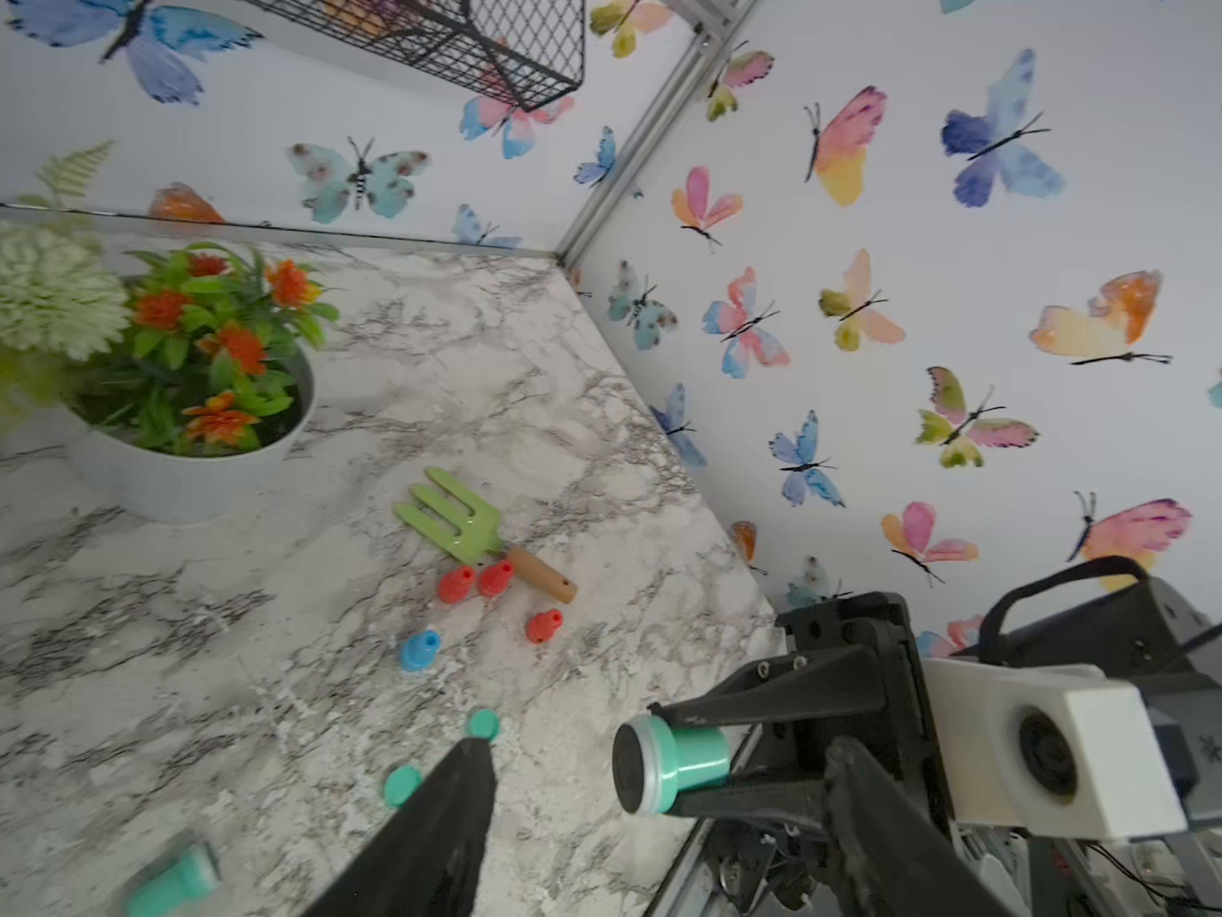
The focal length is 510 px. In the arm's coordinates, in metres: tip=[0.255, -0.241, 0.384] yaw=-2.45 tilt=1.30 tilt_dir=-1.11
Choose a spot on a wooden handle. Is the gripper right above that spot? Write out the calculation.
Wooden handle: pixel (531, 568)
Spot straight below the gripper: (263, 912)
Offset right in the picture ≈ 0.118 m
Offset up in the picture ≈ 0.255 m
Picture right, in the arm's axes = (cos(yaw), sin(yaw)) = (cos(-2.45), sin(-2.45)) = (-0.770, -0.638)
Picture up, in the arm's axes = (-sin(yaw), cos(yaw)) = (0.638, -0.770)
Move = offset right × picture right + offset up × picture up = 0.118 × (-0.770, -0.638) + 0.255 × (0.638, -0.770) = (0.072, -0.272) m
Goal = tip + move = (0.255, -0.241) + (0.072, -0.272) = (0.327, -0.513) m
Length of the move = √(0.072² + (-0.272)²) = 0.281 m
Lined up (within 0.02 m)? 0.281 ≥ 0.02, so no
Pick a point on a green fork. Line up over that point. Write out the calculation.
Green fork: pixel (470, 539)
Spot straight below the gripper: (263, 912)
Offset right in the picture ≈ 0.056 m
Offset up in the picture ≈ 0.269 m
Picture right, in the arm's axes = (cos(yaw), sin(yaw)) = (cos(-2.45), sin(-2.45)) = (-0.770, -0.638)
Picture up, in the arm's axes = (-sin(yaw), cos(yaw)) = (0.638, -0.770)
Move = offset right × picture right + offset up × picture up = 0.056 × (-0.770, -0.638) + 0.269 × (0.638, -0.770) = (0.129, -0.243) m
Goal = tip + move = (0.255, -0.241) + (0.129, -0.243) = (0.384, -0.484) m
Length of the move = √(0.129² + (-0.243)²) = 0.275 m
Lined up before moving (within 0.02 m)? 0.275 ≥ 0.02, so no
